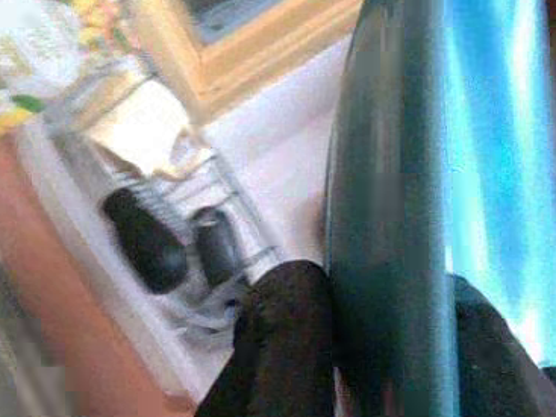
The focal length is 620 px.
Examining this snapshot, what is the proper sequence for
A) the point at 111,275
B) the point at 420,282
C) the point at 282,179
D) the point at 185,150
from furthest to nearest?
the point at 282,179
the point at 185,150
the point at 111,275
the point at 420,282

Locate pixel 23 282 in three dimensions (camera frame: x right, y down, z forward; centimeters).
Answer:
(-13.1, 3.9, 32.0)

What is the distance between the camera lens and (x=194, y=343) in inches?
21.86

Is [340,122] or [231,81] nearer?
[340,122]

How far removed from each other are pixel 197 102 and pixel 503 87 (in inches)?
23.86

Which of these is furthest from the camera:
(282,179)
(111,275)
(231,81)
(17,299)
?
(282,179)

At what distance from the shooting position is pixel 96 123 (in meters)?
0.526

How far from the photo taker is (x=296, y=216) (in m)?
0.905

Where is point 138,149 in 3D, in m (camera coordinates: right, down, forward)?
(-0.117, -0.049, 0.531)

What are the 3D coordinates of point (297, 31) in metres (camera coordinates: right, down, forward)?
(0.025, -0.219, 0.778)

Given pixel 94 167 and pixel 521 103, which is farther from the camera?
pixel 94 167

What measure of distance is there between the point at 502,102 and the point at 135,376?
0.294m

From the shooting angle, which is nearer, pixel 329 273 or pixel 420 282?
pixel 420 282

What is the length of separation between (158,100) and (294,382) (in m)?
0.500

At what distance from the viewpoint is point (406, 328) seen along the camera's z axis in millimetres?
64

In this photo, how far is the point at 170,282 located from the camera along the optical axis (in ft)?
1.440

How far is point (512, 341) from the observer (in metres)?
0.069

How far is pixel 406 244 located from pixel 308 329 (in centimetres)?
1.8

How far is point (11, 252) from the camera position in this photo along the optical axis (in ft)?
1.088

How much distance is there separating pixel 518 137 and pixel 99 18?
0.275 m

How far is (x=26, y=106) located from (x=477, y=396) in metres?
0.384

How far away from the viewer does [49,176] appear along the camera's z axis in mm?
432

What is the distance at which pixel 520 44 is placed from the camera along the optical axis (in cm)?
19.8
